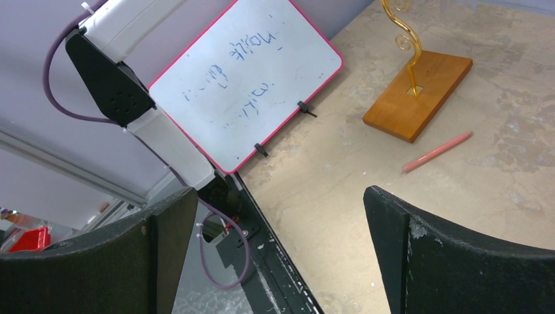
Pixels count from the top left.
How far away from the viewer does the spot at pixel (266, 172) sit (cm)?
71.2 cm
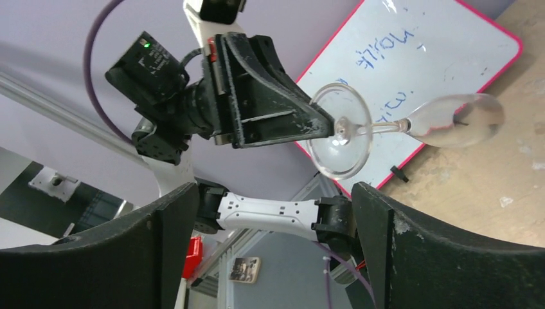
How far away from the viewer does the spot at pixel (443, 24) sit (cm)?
52.6 cm
